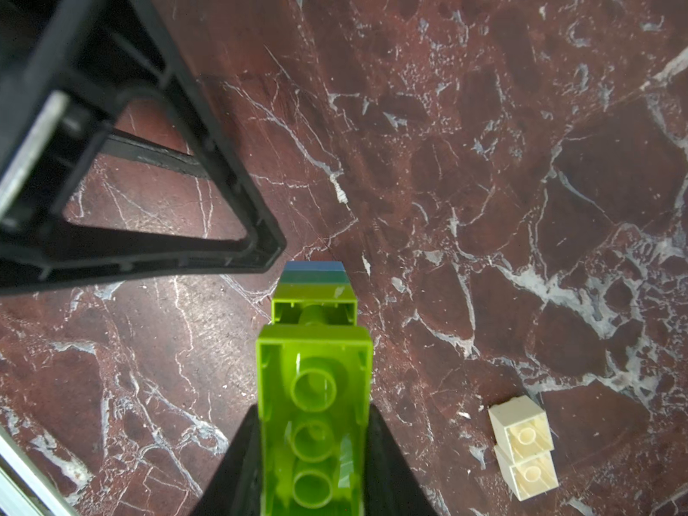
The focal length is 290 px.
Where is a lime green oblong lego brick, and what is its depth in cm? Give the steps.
Position in the image: (313, 360)
Edge pixels: (260, 419), (367, 419)
Apparent size = 367 - 260 = 107 px
Physical size ~ 3.0 cm
Distance = focal length * physical size / apparent size = 290 * 3.0 / 107 = 8.1 cm
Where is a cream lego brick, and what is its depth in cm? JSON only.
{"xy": [517, 418], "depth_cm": 21.4}
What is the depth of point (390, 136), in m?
0.20
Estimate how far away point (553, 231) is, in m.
0.21
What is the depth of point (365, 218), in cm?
20.4
